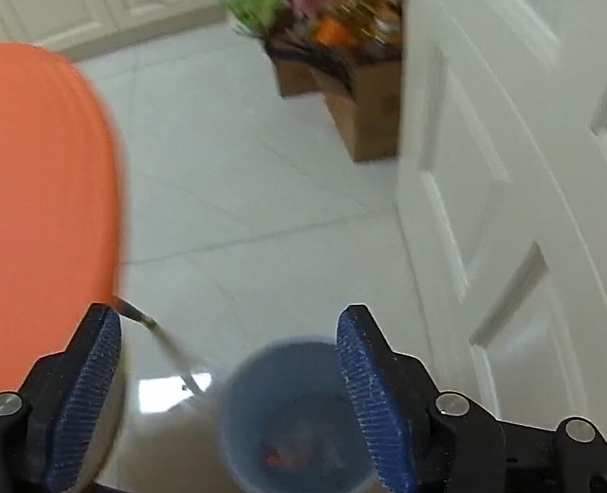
(1) distance from pixel (116,71) to pixel (145,477) (inches)?
Solution: 52.5 in
(2) Say which is nearer to the lens: pixel (116,71) or pixel (563,240).
Solution: pixel (563,240)
(3) How far are pixel (366,411) and pixel (207,3) from each other (inches)?
Solution: 65.9 in
(4) Estimate the distance that separates pixel (586,70) and pixel (563,240). Measure in inches.
Solution: 5.7 in
